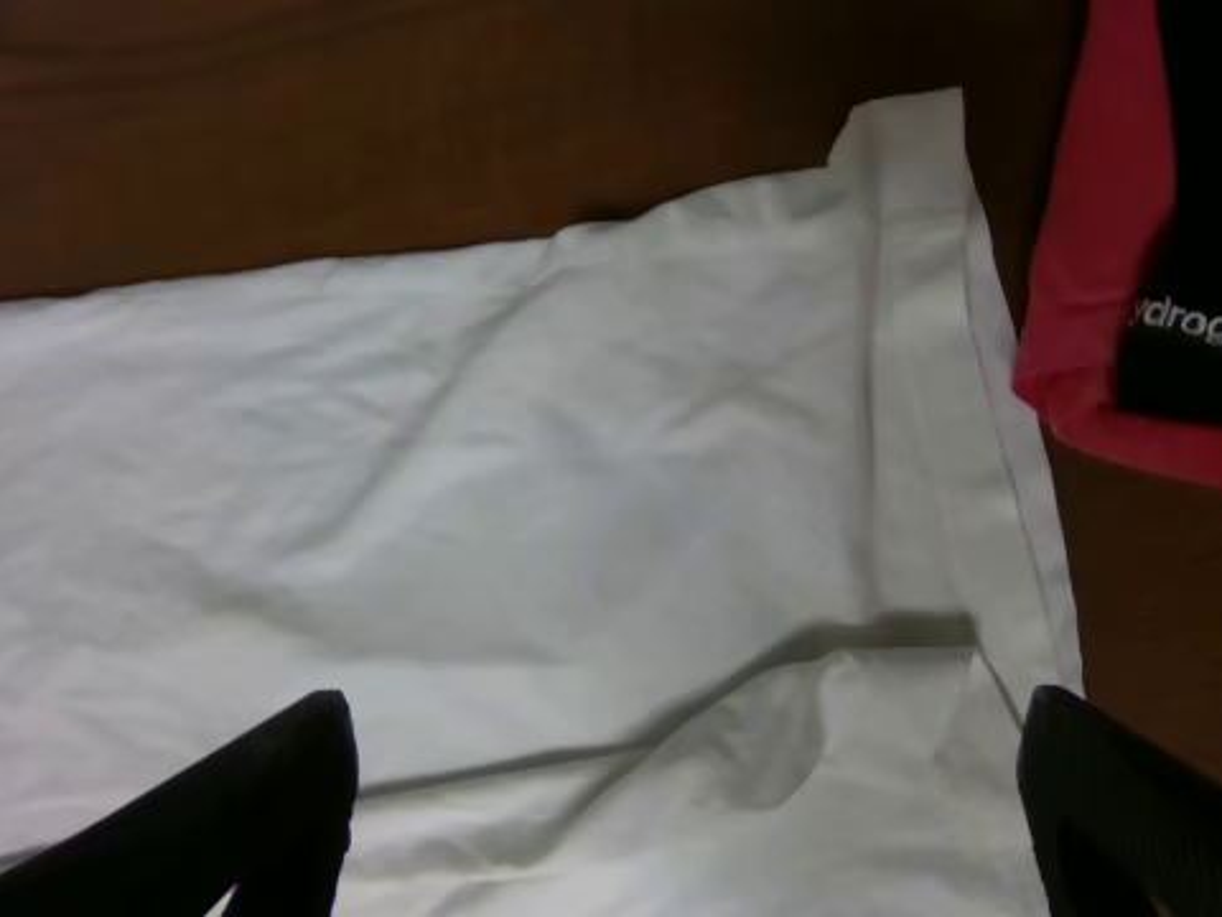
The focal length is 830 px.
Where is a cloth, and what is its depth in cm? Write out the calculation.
Position in the image: (482, 485)
Endpoints: (405, 256), (480, 768)
Size in the image = sqrt((480 - 405)**2 + (768 - 256)**2) = 517 px
True size ~ 19.3 cm
Distance = focal length * true size / size in the image = 830 * 19.3 / 517 = 31.0 cm
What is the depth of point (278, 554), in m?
0.318
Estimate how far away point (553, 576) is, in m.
0.301
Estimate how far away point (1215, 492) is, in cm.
26.7
